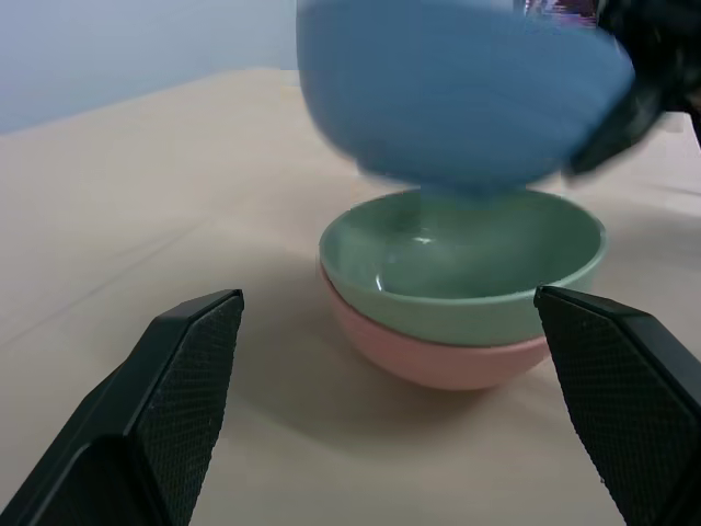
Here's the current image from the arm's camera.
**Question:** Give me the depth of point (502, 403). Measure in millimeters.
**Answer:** Roughly 209 mm.

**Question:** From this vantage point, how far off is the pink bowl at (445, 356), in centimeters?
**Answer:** Roughly 16.8 cm.

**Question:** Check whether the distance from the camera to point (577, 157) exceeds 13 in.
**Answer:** No.

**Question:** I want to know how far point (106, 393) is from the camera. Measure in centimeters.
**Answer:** Roughly 6.0 cm.

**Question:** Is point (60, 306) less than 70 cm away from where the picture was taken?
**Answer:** Yes.

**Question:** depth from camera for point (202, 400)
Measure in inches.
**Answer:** Roughly 2.9 in.

